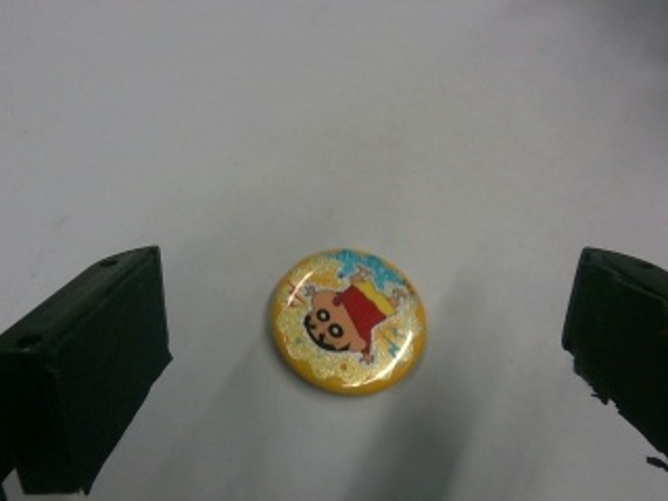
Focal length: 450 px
Q: how much further back is the spot at pixel (220, 209) compared to the spot at pixel (399, 362)
Measure in cm. Answer in JSON.
A: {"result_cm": 2.6}
Q: So how far away from us is the spot at pixel (412, 163) in this picture? Measure in cm. Answer in JSON.
A: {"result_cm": 16.9}
Q: Tell me the distance from the viewpoint to the round yellow badge. Measure in cm. Answer in JSON.
A: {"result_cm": 12.8}
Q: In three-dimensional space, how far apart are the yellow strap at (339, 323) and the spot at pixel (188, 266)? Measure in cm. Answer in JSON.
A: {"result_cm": null}
